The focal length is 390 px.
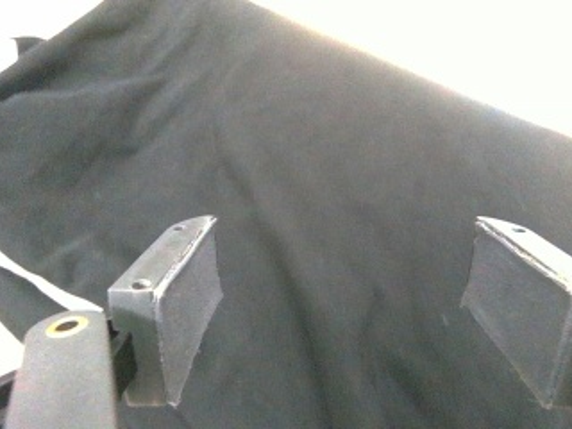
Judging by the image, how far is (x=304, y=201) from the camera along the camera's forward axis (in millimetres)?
183

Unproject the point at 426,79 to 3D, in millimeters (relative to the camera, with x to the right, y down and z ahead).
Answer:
(80, -77, 218)

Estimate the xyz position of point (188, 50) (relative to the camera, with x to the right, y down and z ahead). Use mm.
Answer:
(-60, -102, 244)

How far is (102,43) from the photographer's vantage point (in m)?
0.25

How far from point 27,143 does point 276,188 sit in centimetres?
13.5

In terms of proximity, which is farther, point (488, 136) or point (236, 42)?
point (236, 42)

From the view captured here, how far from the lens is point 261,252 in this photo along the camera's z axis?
0.17m

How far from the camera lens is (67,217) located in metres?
0.19

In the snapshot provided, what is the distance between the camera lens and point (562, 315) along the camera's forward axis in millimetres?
65

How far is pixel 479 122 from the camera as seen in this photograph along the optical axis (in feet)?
0.65

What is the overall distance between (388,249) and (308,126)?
0.265 feet

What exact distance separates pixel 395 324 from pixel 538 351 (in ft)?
0.27

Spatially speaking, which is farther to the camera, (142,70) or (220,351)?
(142,70)

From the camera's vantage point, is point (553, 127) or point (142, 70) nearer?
point (553, 127)

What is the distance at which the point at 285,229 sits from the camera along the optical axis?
175 mm

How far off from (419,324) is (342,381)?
3.7cm

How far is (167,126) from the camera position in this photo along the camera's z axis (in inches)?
8.43
